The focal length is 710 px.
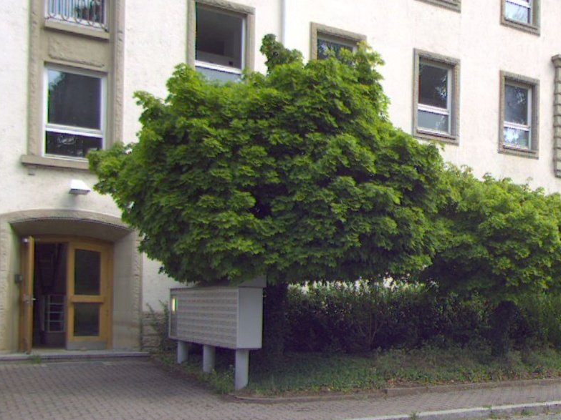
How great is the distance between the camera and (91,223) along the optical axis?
50.2 ft

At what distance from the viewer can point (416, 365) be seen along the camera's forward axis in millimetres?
12227

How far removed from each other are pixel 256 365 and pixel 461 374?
364 cm

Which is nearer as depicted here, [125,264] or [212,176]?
[212,176]

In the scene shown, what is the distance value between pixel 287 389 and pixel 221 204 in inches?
118

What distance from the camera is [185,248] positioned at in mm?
10777

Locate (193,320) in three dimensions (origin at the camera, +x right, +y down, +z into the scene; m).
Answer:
(-1.53, 1.90, 12.77)

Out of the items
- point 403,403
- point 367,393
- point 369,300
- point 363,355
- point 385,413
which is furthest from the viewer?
point 369,300

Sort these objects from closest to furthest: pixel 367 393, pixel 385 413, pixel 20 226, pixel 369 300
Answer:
pixel 385 413, pixel 367 393, pixel 20 226, pixel 369 300

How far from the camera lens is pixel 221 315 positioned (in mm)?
11488

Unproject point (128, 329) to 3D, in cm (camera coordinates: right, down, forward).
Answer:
(-311, 241, 1513)

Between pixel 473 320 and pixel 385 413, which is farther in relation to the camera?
pixel 473 320

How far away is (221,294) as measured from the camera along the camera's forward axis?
11640mm

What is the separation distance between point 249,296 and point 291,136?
2514 millimetres

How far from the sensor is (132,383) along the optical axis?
11410 mm

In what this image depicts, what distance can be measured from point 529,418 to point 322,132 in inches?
196

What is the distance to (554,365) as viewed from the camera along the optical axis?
44.1ft

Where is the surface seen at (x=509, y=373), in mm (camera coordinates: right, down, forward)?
(4282, 2926, 12626)

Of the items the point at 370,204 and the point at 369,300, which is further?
the point at 369,300

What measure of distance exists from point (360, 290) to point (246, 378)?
4463 mm

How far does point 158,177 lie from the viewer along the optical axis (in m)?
10.5

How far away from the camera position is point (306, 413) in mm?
9302

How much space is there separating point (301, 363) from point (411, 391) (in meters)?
2.01
